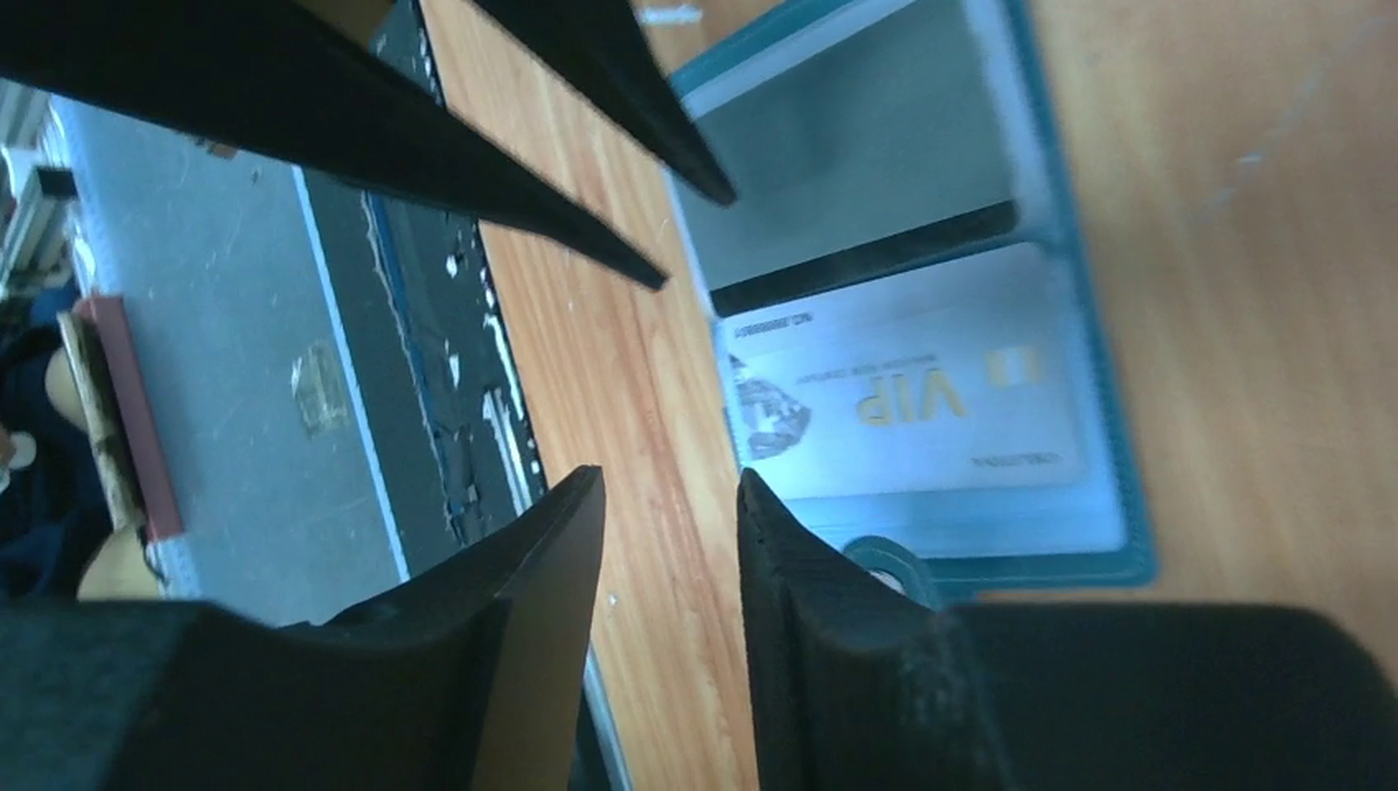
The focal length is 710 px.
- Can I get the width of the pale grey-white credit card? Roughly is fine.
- 5 cm
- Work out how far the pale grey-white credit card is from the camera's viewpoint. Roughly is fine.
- 18 cm
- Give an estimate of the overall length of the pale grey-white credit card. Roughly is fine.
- 9 cm
